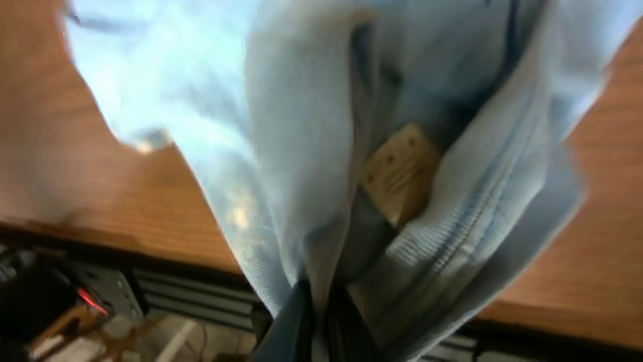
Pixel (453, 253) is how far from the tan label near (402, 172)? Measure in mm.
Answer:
51 mm
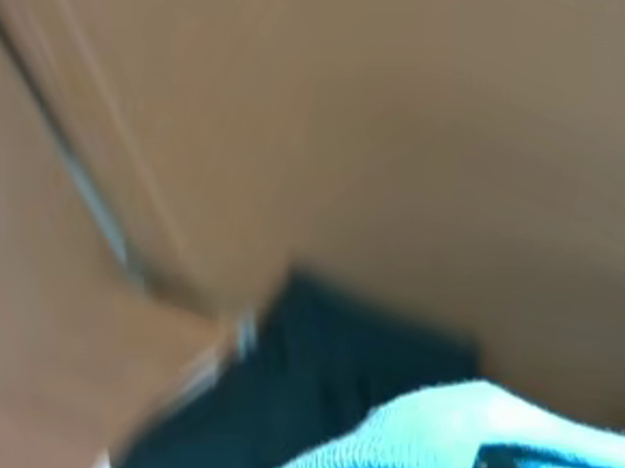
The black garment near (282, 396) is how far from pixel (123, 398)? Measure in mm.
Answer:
226 mm
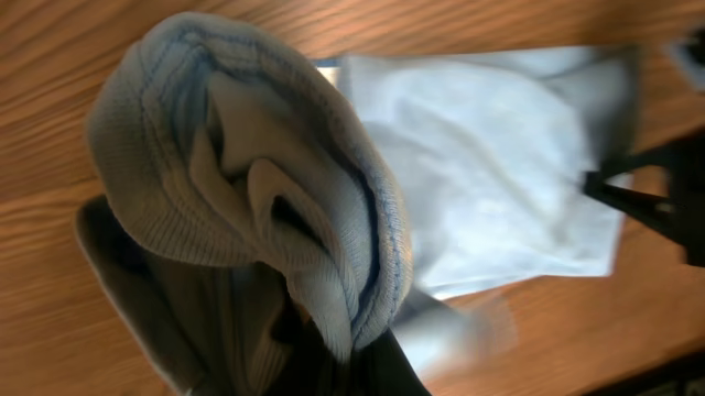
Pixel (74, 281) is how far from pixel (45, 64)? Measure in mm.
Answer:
136 mm
